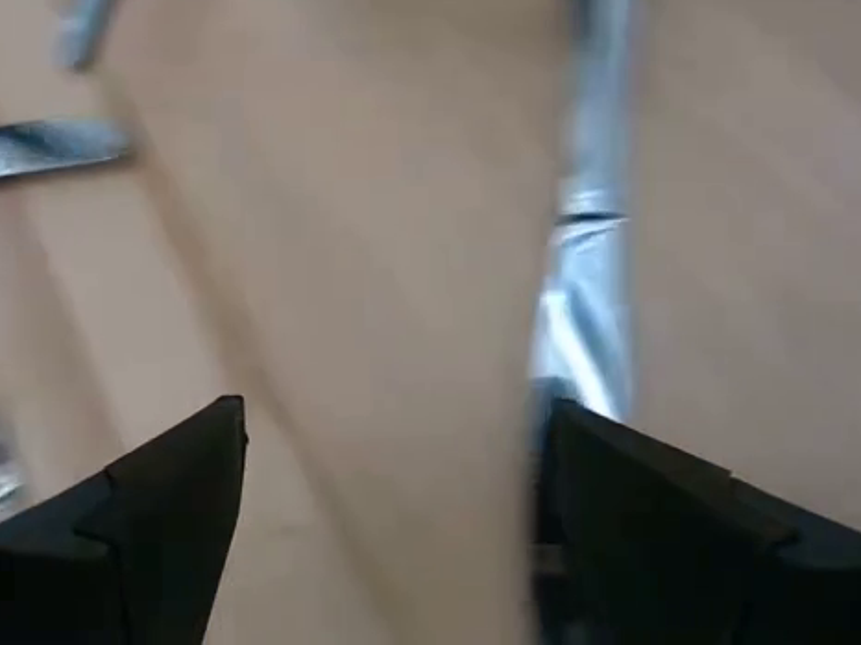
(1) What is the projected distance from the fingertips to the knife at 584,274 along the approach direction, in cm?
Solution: 3.3
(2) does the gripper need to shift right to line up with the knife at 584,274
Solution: yes
